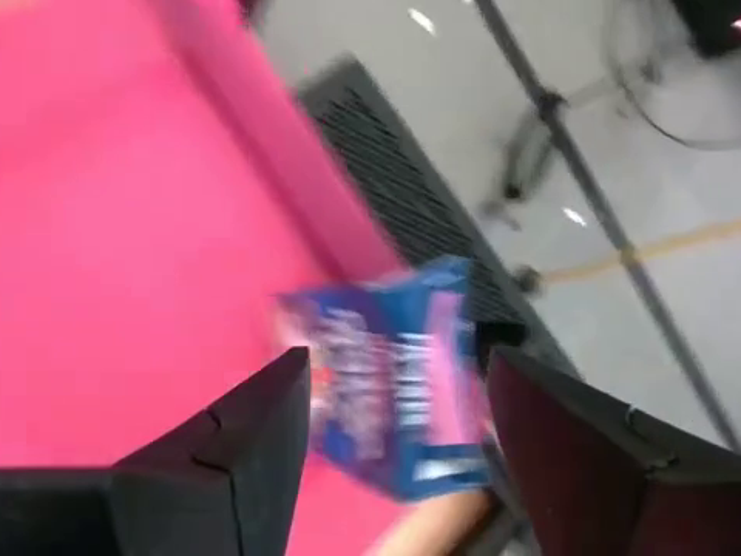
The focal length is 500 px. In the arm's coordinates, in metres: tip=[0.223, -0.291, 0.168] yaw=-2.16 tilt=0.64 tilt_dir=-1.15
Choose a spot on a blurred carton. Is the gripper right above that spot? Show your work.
Blurred carton: pixel (385, 393)
Going straight down, the gripper lands at: (254, 367)
Error right in the picture: about 0.021 m
Error up in the picture: about -0.008 m
Picture right, in the arm's axes = (cos(yaw), sin(yaw)) = (cos(-2.16), sin(-2.16)) = (-0.556, -0.831)
Picture up, in the arm's axes = (-sin(yaw), cos(yaw)) = (0.831, -0.556)
Move = error right * picture right + error up * picture up = 0.021 * (-0.556, -0.831) + (-0.008) * (0.831, -0.556) = (-0.018, -0.013) m
New position = tip + move = (0.223, -0.291) + (-0.018, -0.013) = (0.205, -0.304) m
Length of the move = sqrt((-0.018)^2 + (-0.013)^2) = 0.022 m
Lined up (within 0.02 m)? 0.022 >= 0.02, so no
